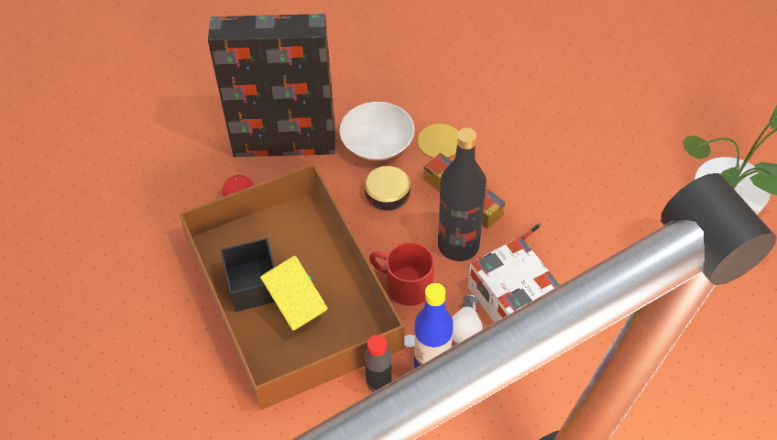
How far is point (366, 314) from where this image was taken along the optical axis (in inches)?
67.90

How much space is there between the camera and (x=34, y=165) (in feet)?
6.347

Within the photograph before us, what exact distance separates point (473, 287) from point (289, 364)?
342 millimetres

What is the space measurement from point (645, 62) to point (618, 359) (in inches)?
42.25

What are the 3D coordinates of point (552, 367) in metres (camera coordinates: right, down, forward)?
(0.274, 0.245, 1.664)

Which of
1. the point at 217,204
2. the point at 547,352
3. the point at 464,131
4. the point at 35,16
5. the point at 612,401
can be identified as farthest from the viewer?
the point at 35,16

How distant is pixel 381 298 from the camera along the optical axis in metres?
1.692

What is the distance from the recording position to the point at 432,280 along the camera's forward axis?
1725mm

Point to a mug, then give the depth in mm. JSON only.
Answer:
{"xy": [407, 268], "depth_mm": 1779}

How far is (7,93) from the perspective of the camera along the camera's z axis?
2.048 m

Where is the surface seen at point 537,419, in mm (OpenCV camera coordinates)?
(240, 321, 1610)

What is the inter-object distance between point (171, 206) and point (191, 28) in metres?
0.477

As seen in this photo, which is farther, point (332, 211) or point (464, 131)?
point (332, 211)

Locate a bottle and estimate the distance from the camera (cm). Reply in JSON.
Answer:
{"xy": [377, 363], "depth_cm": 156.2}

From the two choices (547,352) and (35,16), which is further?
(35,16)

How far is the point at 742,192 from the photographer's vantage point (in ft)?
5.661

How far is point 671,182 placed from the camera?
6.191 ft

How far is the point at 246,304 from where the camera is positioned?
1.724m

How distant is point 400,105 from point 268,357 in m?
0.611
